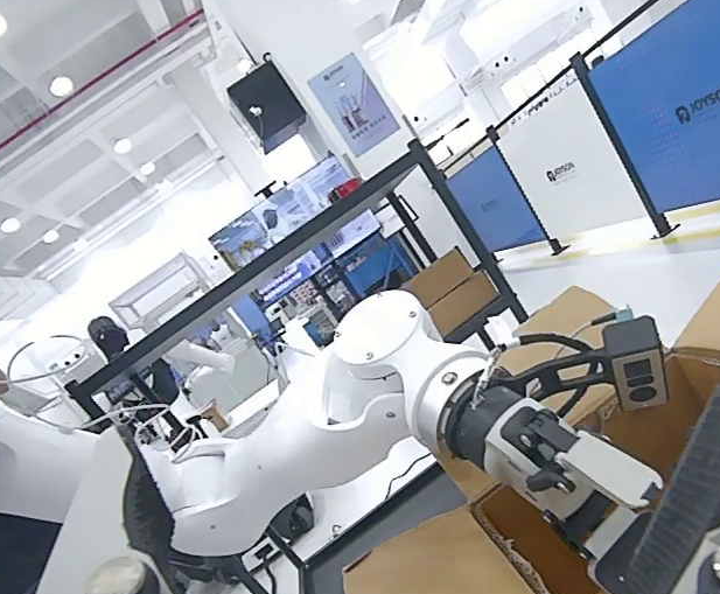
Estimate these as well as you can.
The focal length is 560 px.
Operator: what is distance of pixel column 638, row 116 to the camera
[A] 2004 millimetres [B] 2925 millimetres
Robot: B
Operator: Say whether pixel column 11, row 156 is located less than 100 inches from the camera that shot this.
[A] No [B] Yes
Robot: A
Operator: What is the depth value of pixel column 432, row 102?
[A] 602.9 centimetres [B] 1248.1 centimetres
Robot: A
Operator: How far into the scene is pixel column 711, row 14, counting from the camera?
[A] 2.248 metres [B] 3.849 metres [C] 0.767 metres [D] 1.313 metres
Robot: A
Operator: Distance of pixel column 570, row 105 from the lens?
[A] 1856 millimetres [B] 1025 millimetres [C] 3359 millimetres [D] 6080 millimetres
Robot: C
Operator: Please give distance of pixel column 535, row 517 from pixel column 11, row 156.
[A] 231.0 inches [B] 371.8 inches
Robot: A
